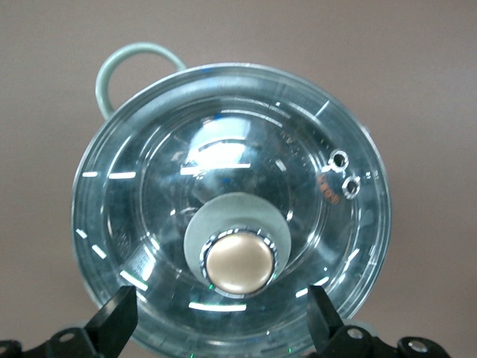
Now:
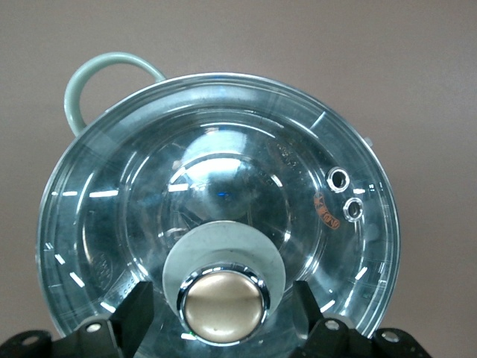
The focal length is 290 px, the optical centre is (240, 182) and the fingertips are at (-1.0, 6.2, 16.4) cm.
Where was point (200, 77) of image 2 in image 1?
[218, 67]
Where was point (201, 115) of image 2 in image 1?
[214, 102]
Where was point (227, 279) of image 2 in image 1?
[243, 240]
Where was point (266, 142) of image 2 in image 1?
[272, 129]
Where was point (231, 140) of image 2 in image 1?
[240, 127]
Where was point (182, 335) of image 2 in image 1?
[190, 305]
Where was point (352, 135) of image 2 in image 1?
[352, 122]
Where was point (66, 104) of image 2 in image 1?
[97, 88]
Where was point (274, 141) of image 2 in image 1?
[279, 128]
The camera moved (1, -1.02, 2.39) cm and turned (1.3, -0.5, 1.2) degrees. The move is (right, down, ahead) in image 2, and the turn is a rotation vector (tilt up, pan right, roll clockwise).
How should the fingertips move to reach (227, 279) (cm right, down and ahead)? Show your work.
Same point in image 1: (243, 240)
Lens distortion: small
Without the rotation = (243, 240) rotated by (-1.3, 0.5, -1.2) degrees = (247, 247)
Shift in y = 247 - 279 = -32 px
Pixels from centre = 247 - 182 = 65 px
Depth = (focal length × move down - pixels from centre × move ahead) / shift = (290 × (-1.02) - 65 × 2.39) / (-32) = (-295.8 - 155.35) / (-32) = -451.15 / (-32) = 14.1 cm
Right of the camera = (x - centre x) × depth / focal length = (227 - 240) × 14.1 / 290 = -0.6 cm
Down from the camera = (y - centre y) × depth / focal length = (279 - 182) × 14.1 / 290 = 4.7 cm
From the fingertips = (right, down, depth) - fingertips = (-0.6, 4.7, 14.1) - (-1.0, 6.2, 16.4) = (0.4, -1.5, -2.3) cm
Between the fingers? maybe
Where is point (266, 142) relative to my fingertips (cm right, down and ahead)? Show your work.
Same point in image 1: (272, 129)
Lens distortion: small
Without the rotation = (272, 129) rotated by (-1.3, 0.5, -1.2) degrees = (273, 135)
Shift in x = 273 - 266 = 7 px, too small to triangulate
Depth by eye ≈ 22.9 cm
Right of the camera = (x - centre x) × depth / focal length = (266 - 240) × 22.9 / 290 = 2.1 cm
Down from the camera = (y - centre y) × depth / focal length = (142 - 182) × 22.9 / 290 = -3.2 cm
From the fingertips = (right, down, depth) - fingertips = (2.1, -3.2, 22.9) - (-1.0, 6.2, 16.4) = (3.1, -9.4, 6.5) cm
Between the fingers? no
